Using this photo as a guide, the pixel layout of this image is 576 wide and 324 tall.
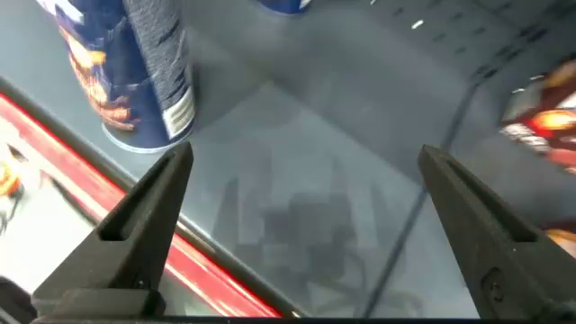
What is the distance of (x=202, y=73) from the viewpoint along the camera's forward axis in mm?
256

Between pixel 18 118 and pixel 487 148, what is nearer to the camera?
pixel 18 118

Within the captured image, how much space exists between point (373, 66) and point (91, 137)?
26.8cm

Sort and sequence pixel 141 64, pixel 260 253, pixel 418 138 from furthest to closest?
pixel 418 138
pixel 260 253
pixel 141 64

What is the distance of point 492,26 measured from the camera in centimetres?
28.4

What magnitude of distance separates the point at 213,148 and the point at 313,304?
133 mm

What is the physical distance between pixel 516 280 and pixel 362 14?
0.34 meters

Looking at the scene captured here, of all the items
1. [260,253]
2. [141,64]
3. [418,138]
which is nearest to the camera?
[141,64]

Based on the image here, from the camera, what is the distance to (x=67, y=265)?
0.07 meters

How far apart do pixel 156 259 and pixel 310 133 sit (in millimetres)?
185

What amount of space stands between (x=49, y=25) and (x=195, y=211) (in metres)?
0.21

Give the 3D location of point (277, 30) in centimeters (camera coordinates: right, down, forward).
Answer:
(-0.9, -13.7, 30.0)

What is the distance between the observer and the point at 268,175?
0.747 ft

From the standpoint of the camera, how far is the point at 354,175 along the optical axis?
0.802ft

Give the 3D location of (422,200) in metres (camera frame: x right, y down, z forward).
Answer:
(0.116, 0.032, 0.249)

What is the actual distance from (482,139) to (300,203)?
0.21 metres

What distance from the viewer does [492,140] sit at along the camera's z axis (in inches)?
11.72

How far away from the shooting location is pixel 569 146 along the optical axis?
11.04 inches

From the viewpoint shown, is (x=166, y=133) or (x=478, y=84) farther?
(x=478, y=84)

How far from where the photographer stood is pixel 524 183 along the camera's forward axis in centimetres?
28.0

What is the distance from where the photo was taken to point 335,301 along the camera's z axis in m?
0.20

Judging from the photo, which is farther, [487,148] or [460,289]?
[487,148]

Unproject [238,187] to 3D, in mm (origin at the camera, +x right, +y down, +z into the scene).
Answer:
(-36, 18, 218)
